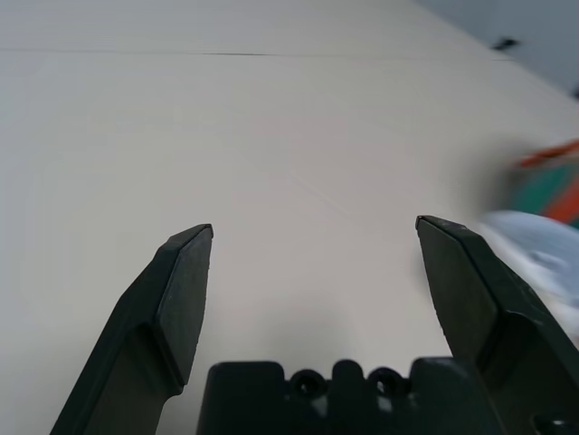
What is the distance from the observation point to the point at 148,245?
0.747 feet

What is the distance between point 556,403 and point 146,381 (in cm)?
8.3

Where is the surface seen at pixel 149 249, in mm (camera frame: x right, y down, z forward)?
(-90, 18, 226)

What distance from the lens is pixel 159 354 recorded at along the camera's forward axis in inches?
3.25

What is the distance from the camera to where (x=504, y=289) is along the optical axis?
0.269ft

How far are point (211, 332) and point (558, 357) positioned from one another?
0.543 feet

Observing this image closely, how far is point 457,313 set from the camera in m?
0.095

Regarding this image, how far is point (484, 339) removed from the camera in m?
0.083

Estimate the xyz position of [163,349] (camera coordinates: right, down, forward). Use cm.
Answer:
(-2.9, 2.9, 8.2)

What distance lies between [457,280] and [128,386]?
0.083 metres

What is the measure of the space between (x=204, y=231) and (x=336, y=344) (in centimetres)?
12.4

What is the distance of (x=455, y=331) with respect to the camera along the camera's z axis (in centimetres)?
9.6

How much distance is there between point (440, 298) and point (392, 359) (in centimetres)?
11.6

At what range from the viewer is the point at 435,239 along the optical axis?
106mm

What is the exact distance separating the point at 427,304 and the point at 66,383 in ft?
0.684

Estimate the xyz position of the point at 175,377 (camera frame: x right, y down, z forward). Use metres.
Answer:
(-0.029, 0.039, 0.089)

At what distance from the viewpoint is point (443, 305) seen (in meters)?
0.103

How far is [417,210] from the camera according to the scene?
304 mm
